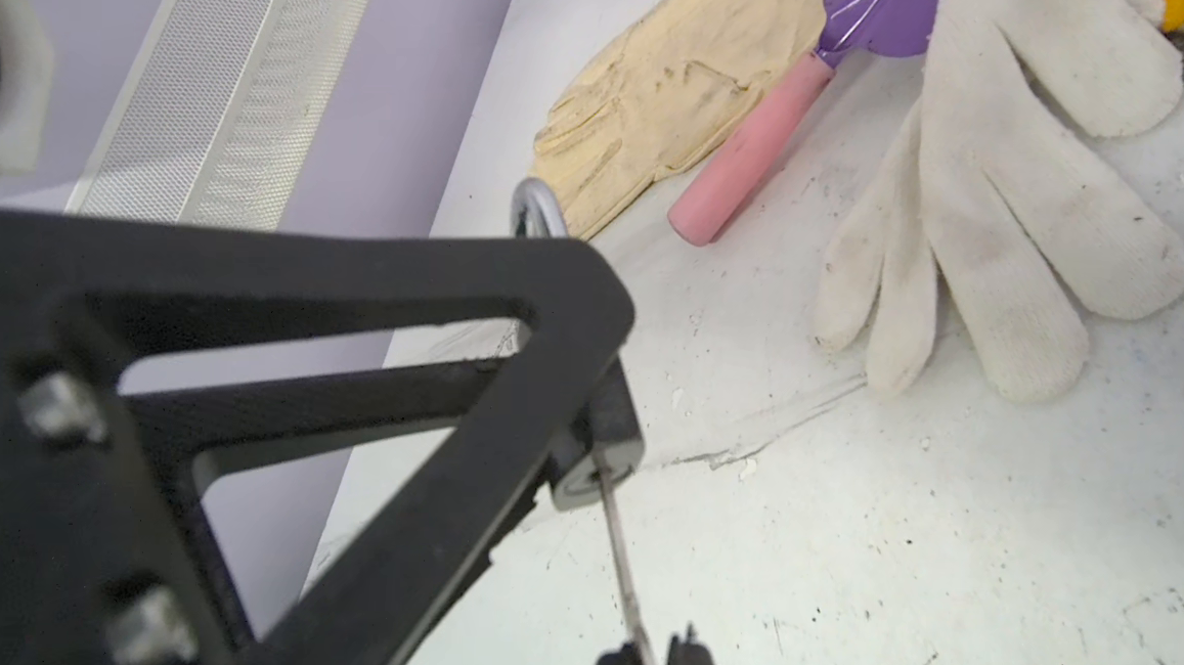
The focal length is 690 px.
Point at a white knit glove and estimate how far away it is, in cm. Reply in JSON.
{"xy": [989, 190], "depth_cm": 24.5}
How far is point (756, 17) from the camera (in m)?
0.382
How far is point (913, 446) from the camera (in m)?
0.248
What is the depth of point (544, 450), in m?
0.082
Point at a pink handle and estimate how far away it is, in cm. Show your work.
Pixel: (743, 161)
Edge pixels: (680, 235), (826, 64)
Size in pixels = √((826 - 680)² + (235 - 64)²) = 225 px
True size ≈ 9.9 cm
Depth = focal length × true size / size in pixels = 690 × 9.9 / 225 = 30.4 cm
